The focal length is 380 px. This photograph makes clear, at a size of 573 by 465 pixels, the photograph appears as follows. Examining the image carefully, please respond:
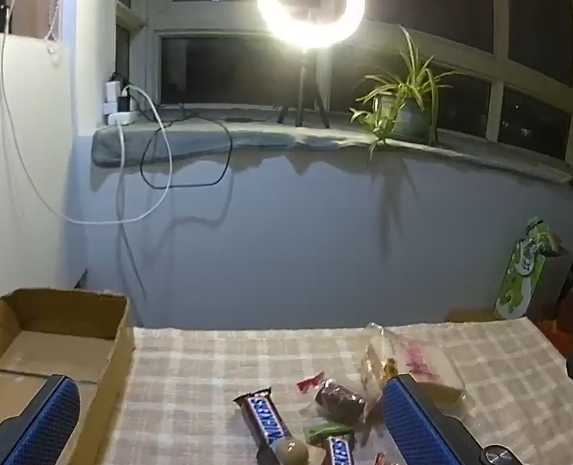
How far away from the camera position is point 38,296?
1.191 feet

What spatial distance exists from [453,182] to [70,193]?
2.852 ft

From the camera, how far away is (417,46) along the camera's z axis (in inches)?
57.20

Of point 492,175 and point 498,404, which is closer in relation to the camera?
point 498,404

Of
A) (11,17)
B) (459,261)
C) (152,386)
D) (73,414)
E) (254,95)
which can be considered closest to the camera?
(73,414)

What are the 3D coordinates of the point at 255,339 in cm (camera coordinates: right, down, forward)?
(-3.6, 12.7, 43.4)

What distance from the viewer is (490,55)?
1487 mm

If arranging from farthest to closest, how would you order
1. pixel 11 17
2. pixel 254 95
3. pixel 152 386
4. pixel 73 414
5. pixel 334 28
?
1. pixel 254 95
2. pixel 334 28
3. pixel 11 17
4. pixel 152 386
5. pixel 73 414

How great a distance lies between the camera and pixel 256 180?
787 mm

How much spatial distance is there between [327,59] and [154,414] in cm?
145.9

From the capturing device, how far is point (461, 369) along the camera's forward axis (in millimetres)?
398

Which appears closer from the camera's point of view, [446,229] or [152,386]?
[152,386]

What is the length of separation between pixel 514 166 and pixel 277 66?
983 millimetres

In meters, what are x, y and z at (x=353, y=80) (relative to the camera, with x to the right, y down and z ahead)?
(0.293, -0.635, 1.462)

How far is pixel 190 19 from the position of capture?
1274 mm

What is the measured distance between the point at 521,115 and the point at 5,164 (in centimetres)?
208.4

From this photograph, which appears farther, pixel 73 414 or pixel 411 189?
pixel 411 189

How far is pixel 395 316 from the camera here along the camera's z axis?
0.95 metres

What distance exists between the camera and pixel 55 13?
57.0 cm

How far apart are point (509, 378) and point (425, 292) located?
22.27 inches

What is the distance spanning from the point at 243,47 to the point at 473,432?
4.842 feet

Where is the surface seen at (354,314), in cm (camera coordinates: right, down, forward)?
(17.5, 20.5, 92.9)

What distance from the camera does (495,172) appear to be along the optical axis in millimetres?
855
